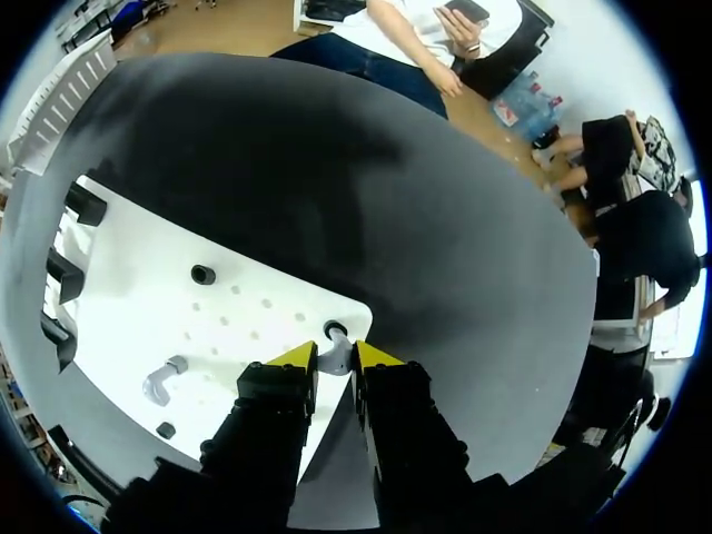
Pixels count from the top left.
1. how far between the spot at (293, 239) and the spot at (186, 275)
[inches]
2.8in
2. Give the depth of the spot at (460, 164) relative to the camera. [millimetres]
172mm
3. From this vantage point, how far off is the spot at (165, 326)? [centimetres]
11.2cm
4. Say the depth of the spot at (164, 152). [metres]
0.132m
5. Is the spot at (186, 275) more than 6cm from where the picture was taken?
yes
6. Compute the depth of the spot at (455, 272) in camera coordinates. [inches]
6.1in
